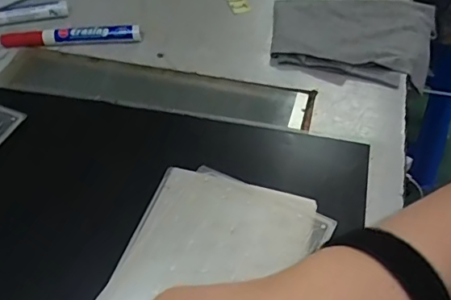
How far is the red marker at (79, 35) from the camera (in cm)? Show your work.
Edges: (0, 39), (141, 32)
Real size parallel to the image plane ≈ 14.7 cm
Apparent size = √((141 − 0)² + (39 − 32)²) = 141 px
Focal length ≈ 490 px
Depth = focal length × real size / apparent size = 490 × 14.7 / 141 = 51.1 cm
